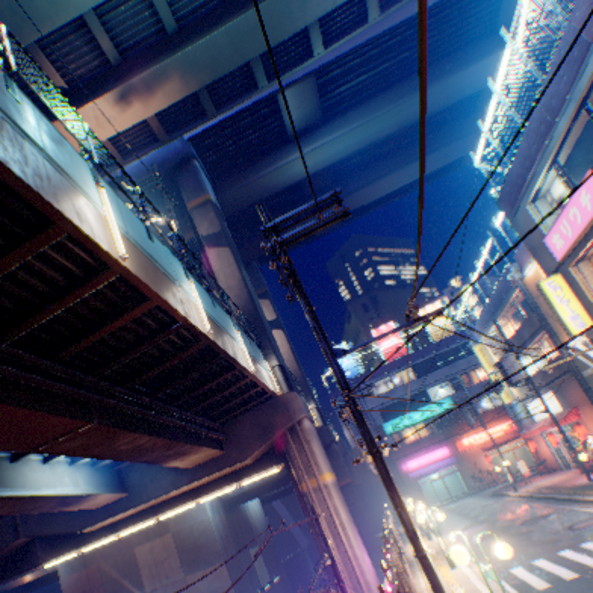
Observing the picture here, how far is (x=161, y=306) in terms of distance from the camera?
11.5m

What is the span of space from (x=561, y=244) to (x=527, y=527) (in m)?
12.1

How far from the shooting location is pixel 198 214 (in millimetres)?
28309

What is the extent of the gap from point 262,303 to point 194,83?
66.6ft

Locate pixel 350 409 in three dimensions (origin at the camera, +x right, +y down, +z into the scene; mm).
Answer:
(974, 2144, 8993)

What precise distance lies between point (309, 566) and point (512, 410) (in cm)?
3743

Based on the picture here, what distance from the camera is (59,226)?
7.97 m

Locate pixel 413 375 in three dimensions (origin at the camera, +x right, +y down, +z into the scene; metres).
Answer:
(12.91, 9.21, 55.17)

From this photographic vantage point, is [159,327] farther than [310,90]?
No

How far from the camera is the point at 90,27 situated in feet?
68.1

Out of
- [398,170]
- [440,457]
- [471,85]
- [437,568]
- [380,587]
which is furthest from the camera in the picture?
[440,457]

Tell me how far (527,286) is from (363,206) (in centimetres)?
1869

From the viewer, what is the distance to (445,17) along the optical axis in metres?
31.3

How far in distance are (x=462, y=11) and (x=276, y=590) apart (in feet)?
138

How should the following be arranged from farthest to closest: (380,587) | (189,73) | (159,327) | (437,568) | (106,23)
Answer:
(189,73)
(106,23)
(437,568)
(159,327)
(380,587)

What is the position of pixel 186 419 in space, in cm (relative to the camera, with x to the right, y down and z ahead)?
(-463, 519, 1938)

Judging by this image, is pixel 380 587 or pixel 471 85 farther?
pixel 471 85

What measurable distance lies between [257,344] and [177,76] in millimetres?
12869

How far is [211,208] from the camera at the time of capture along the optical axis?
2832 cm

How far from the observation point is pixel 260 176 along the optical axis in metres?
33.1

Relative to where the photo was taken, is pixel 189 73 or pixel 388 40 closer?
pixel 189 73

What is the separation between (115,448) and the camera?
1502 cm

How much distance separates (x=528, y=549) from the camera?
17018mm
